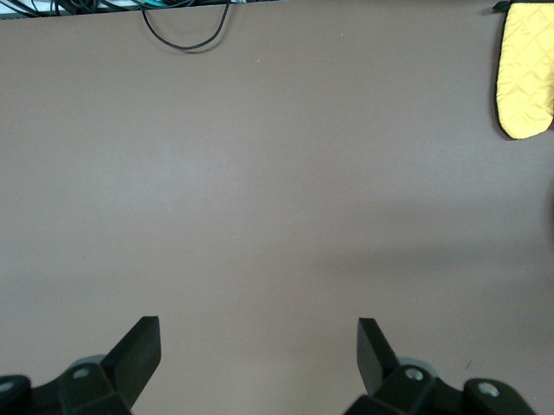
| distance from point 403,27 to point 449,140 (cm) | 21.7 |
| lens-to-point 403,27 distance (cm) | 59.0 |
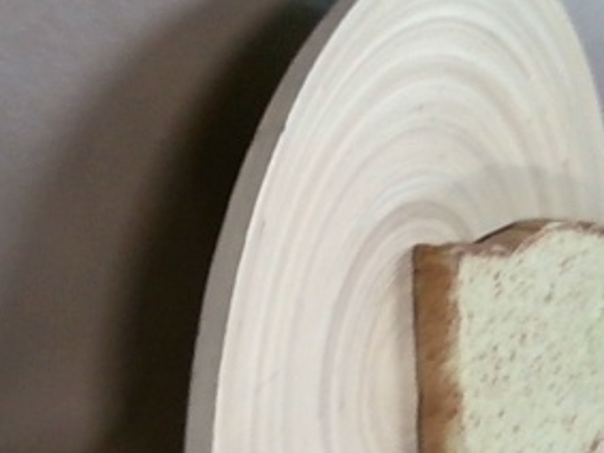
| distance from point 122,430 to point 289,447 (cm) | 5.4 |
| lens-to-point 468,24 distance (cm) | 30.5 |
